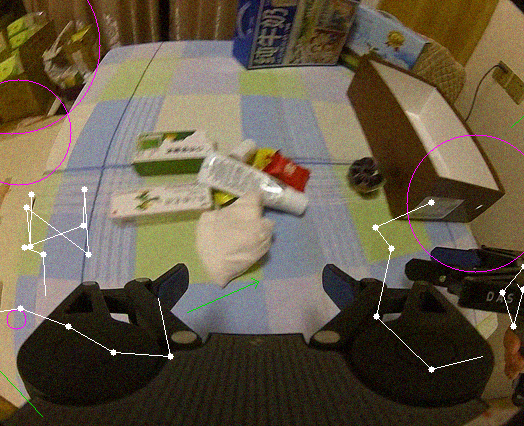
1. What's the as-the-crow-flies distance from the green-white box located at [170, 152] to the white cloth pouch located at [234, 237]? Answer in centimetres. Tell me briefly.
I get 15.3 cm.
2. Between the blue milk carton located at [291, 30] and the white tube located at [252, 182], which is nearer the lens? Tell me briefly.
Looks like the white tube.
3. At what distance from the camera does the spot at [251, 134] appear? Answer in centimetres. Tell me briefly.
That's 39.1 cm.
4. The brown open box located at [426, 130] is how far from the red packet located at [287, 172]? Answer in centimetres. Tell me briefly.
It comes to 47.4 cm.
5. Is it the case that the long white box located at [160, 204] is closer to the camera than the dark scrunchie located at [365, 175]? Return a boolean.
True
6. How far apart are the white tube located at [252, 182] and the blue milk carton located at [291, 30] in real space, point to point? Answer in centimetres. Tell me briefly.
About 39.4 cm apart.
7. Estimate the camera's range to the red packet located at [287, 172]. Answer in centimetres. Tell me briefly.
The depth is 33.6 cm.
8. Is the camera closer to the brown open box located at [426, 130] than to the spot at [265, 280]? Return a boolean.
False
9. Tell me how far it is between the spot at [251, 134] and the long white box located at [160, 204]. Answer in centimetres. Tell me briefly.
My estimate is 19.5 cm.
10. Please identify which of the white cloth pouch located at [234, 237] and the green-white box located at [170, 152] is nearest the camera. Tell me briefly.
The white cloth pouch is nearer.
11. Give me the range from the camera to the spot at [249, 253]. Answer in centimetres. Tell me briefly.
It's roughly 24.9 cm from the lens.
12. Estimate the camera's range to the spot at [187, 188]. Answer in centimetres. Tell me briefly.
Approximately 29.3 cm.
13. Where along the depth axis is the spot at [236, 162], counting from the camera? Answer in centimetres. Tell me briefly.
It's 30.7 cm away.
